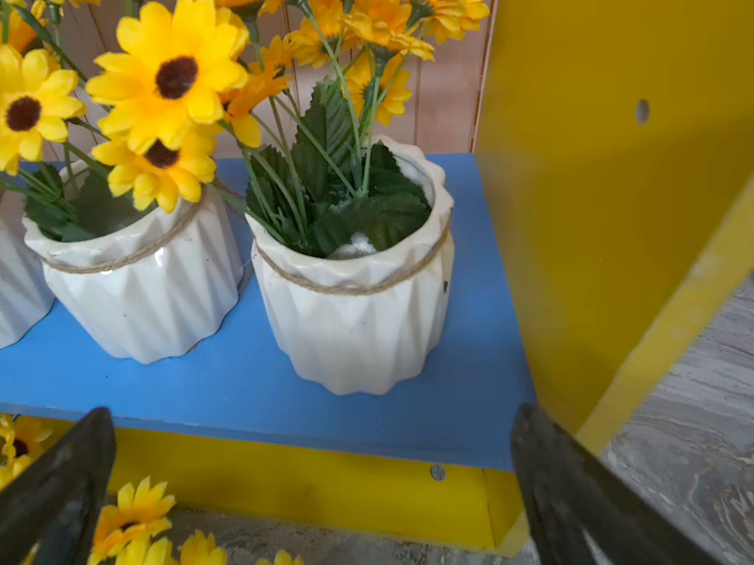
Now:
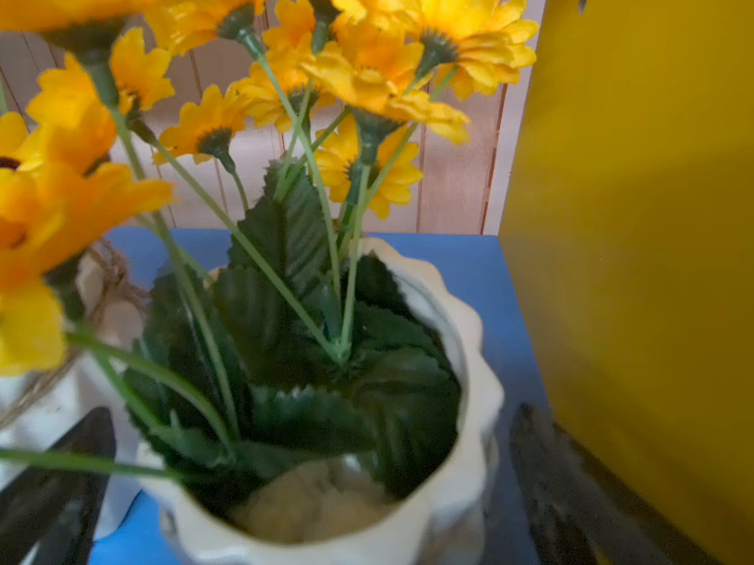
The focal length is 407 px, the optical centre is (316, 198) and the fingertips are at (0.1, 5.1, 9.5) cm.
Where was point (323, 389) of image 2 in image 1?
[356, 209]
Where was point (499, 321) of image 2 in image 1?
[471, 208]
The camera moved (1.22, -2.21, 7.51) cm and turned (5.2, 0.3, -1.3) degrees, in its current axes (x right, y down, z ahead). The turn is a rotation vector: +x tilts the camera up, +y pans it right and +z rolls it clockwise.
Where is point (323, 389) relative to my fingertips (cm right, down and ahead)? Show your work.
Match in image 1: (356, 209)
Lens distortion: small
Corrected for the turn = (356, 209) rotated by (-5.2, -0.3, 1.3) degrees = (353, 247)
Disparity in y = 247 - 389 = -142 px
Pixels from centre = 247 - 198 = 49 px
Depth = (focal length × move down - pixels from centre × move ahead) / disparity = (407 × (-2.21) - 49 × 7.51) / (-142) = (-899.47 - 367.99) / (-142) = -1267.46 / (-142) = 8.9 cm
Right of the camera ≈ 0.2 cm
Down from the camera ≈ 3.9 cm
From the fingertips = (right, down, depth) - fingertips = (0.2, 3.9, 8.9) - (0.1, 5.1, 9.5) = (0.1, -1.2, -0.6) cm
If I closed now, would that point be between the fingertips? maybe
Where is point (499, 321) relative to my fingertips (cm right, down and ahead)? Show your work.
Match in image 1: (471, 208)
Lens distortion: small, but non-square pixels can throw off triangulation
Depth ≈ 19.9 cm
Right of the camera ≈ 9.0 cm
Down from the camera ≈ 5.6 cm
From the fingertips = (right, down, depth) - fingertips = (9.0, 5.6, 19.9) - (0.1, 5.1, 9.5) = (8.9, 0.5, 10.4) cm
If I closed now, would that point be between the fingertips? no
